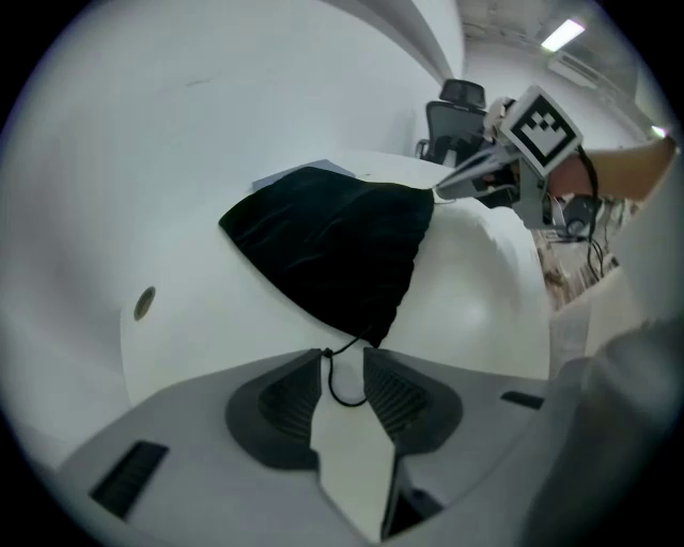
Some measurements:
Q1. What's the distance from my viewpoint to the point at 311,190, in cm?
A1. roughly 25 cm

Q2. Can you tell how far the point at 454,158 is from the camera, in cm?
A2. roughly 93 cm

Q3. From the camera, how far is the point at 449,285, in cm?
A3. roughly 16 cm

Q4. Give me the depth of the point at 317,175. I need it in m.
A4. roughly 0.28 m

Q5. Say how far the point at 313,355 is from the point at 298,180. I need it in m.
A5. roughly 0.30 m

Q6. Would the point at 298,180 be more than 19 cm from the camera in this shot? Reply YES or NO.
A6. YES

